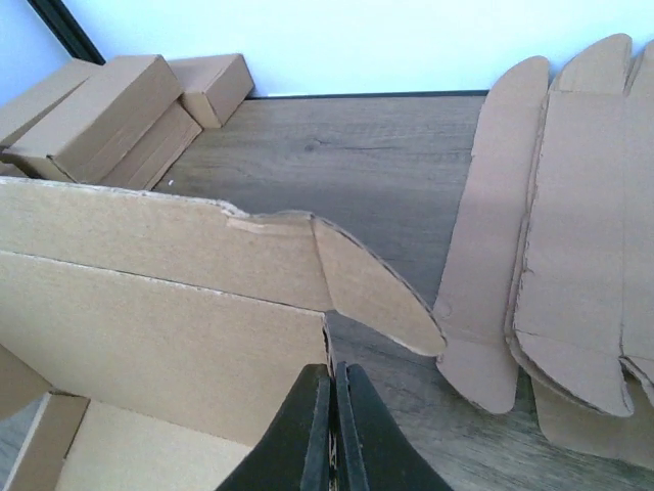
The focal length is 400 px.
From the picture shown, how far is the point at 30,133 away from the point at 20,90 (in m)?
0.204

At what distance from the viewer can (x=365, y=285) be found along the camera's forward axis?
0.088m

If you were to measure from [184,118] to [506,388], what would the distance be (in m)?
0.475

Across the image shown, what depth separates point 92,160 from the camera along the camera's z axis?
1.380 ft

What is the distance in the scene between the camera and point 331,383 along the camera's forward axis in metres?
0.089

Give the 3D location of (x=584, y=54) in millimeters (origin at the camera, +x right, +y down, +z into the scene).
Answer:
(239, -176, 363)

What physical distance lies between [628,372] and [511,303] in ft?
0.236

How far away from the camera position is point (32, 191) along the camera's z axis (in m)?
0.103

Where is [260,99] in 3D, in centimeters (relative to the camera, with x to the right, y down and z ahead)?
(-9.4, -20.9, 57.2)

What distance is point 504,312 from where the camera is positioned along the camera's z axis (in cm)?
26.8

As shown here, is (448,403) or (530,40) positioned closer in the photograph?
(448,403)

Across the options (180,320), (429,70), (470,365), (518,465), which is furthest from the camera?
(429,70)

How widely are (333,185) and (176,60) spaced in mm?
361

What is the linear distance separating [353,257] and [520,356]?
0.195m

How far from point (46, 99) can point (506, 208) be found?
1.766 feet

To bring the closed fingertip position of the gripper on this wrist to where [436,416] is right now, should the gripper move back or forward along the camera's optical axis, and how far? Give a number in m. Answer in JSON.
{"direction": "forward", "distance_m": 0.150}

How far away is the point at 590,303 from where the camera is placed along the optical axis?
25.1cm

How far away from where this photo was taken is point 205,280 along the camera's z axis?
0.354 ft

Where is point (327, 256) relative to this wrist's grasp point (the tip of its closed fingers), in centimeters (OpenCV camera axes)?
(-0.1, -3.2, -1.0)

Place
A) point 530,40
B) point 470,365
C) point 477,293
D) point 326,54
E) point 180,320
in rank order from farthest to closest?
point 326,54, point 530,40, point 477,293, point 470,365, point 180,320

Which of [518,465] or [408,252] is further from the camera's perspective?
[408,252]

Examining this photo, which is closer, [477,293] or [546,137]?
[477,293]

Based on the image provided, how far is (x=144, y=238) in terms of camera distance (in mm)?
102

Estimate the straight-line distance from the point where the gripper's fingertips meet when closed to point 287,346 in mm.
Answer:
27

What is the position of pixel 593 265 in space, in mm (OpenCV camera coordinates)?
(180, 13, 265)

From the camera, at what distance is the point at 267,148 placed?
0.472 m

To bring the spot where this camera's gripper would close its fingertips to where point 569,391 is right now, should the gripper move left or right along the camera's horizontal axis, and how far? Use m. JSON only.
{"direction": "right", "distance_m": 0.123}
